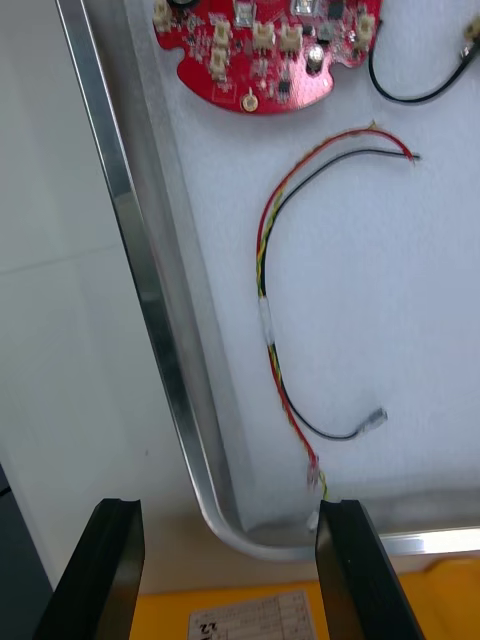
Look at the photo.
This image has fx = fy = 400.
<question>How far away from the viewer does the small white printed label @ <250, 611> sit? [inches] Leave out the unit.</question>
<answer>9.3</answer>
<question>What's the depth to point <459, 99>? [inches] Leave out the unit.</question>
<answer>6.5</answer>
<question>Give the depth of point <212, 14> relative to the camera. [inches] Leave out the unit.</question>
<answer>6.3</answer>
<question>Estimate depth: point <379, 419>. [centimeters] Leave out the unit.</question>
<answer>20.4</answer>
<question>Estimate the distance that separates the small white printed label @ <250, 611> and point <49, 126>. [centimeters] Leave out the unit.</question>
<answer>29.5</answer>
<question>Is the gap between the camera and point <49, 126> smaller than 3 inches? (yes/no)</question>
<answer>no</answer>
